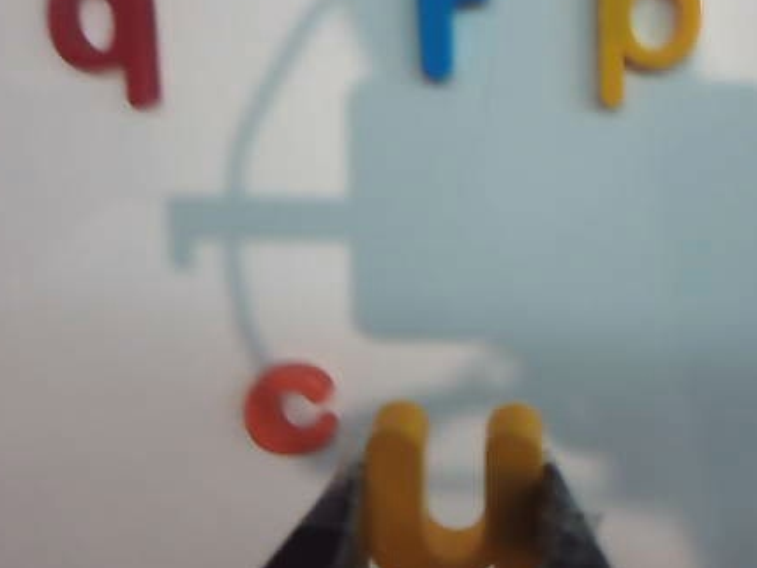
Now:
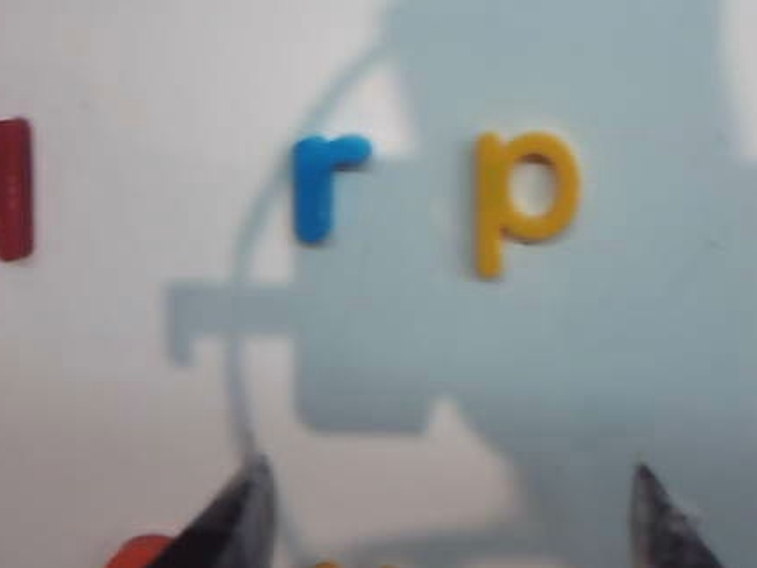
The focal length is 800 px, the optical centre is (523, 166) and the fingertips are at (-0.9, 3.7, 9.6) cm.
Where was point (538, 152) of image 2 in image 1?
out of view
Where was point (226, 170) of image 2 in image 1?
[351, 14]
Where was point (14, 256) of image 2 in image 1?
[143, 106]
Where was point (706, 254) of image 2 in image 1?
out of view
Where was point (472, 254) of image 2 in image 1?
[593, 86]
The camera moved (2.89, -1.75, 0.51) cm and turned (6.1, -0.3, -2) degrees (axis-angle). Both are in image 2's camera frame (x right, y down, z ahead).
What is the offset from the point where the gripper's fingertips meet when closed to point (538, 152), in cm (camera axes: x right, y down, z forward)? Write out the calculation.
Same point in image 1: out of view, so can't triangulate
Depth ≈ 17.5 cm
Right of the camera = (x − centre x) × depth ÷ focal length = (538 − 523) × 17.5 ÷ 800 = 0.3 cm
Down from the camera = (y − centre y) × depth ÷ focal length = (152 − 166) × 17.5 ÷ 800 = -0.3 cm
From the fingertips = (right, down, depth) − fingertips = (0.3, -0.3, 17.5) − (-0.9, 3.7, 9.6) = (1.2, -4.0, 7.9) cm
Would closing now pinch that exact spot? no
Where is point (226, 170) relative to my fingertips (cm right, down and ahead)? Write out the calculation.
Same point in image 1: (351, 14)
Lens distortion: small
Without the rotation = (351, 14) rotated by (-6.1, 0.3, 2) degrees = (362, 95)
Shift in x = 362 − 226 = 136 px
Pixels from centre = 362 − 523 = -161 px
Depth = (focal length × move right − pixels from centre × move ahead) ÷ shift = (800 × 2.89 − (-161) × 0.51) ÷ 136 = (2312 − (-82.11)) ÷ 136 = 2394.11 ÷ 136 = 17.6 cm
Right of the camera = (x − centre x) × depth ÷ focal length = (226 − 523) × 17.6 ÷ 800 = -6.5 cm
Down from the camera = (y − centre y) × depth ÷ focal length = (170 − 166) × 17.6 ÷ 800 = 0.1 cm
From the fingertips = (right, down, depth) − fingertips = (-6.5, 0.1, 17.6) − (-0.9, 3.7, 9.6) = (-5.6, -3.6, 8.0) cm
Would closing now pinch that exact spot? no
